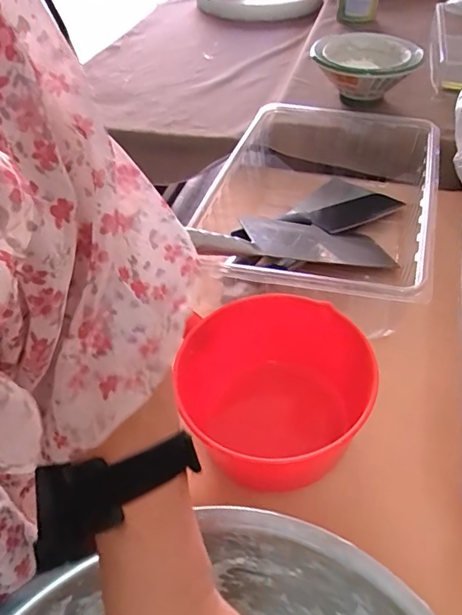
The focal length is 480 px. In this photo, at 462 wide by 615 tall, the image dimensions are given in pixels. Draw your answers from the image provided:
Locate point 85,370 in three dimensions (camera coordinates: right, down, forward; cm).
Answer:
(-6.9, 3.0, 23.4)

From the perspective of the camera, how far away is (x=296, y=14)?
1.469 meters

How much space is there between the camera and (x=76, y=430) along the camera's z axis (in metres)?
0.227

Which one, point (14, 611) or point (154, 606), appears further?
point (14, 611)

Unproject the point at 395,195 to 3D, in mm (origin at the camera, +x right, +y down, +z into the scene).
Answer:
(262, -178, 734)

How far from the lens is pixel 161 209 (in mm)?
272

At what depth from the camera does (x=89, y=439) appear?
0.229 meters

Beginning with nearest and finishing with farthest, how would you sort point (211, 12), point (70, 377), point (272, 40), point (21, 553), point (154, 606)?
point (70, 377), point (154, 606), point (21, 553), point (272, 40), point (211, 12)

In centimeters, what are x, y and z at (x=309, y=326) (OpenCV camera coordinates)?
(8.1, 1.9, 48.2)

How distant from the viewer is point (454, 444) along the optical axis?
479 mm

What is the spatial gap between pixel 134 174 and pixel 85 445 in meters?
0.145

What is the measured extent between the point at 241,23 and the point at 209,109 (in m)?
0.625

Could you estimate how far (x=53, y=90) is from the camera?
0.664 ft

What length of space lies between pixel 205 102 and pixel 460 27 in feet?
2.141

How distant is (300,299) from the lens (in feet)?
1.544

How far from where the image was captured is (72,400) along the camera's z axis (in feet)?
0.743

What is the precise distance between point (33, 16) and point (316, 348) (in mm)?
381

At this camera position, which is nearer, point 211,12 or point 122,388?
point 122,388

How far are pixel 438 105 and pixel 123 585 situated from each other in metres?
0.881

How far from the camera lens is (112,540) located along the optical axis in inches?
9.80

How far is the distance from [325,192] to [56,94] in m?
0.608

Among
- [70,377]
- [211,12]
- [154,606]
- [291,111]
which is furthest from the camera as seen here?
[211,12]

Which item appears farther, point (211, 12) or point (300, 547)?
point (211, 12)
